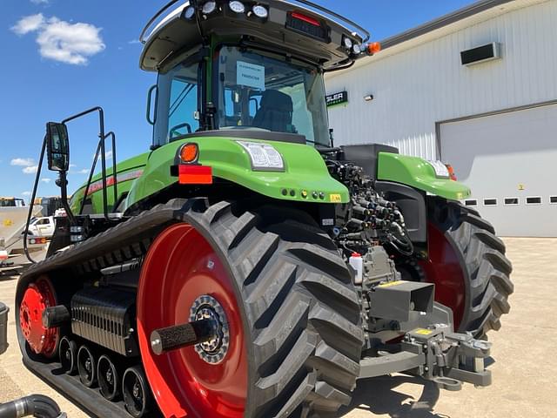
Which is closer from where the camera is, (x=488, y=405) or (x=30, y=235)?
(x=488, y=405)

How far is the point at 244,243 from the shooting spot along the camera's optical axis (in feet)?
7.88

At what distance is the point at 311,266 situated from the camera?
7.88 feet

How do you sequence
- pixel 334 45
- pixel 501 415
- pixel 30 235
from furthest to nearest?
pixel 30 235 → pixel 334 45 → pixel 501 415

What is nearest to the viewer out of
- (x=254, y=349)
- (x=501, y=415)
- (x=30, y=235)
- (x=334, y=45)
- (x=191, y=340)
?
(x=254, y=349)

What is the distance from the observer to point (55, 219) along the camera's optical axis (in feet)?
16.3

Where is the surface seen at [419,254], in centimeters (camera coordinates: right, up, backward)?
(113, -36, -386)

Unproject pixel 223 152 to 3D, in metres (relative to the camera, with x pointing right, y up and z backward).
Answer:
(-0.30, 0.30, -2.61)

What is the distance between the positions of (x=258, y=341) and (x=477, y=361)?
145 centimetres

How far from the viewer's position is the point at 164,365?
333cm

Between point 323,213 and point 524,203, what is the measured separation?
43.5 feet

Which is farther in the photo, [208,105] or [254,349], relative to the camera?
[208,105]

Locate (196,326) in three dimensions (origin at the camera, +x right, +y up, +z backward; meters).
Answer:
(-0.47, -0.67, -2.78)

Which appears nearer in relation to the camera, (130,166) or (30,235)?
(130,166)

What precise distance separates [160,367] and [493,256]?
2633 millimetres

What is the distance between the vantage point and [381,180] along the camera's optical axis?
3.91 metres

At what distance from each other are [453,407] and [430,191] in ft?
5.06

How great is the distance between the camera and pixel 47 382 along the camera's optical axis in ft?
14.1

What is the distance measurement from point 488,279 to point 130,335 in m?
2.70

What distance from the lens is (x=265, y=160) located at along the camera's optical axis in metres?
2.53

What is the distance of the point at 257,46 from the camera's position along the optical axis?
11.4 feet

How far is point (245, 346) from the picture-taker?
2291 mm

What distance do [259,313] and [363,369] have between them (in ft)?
2.95
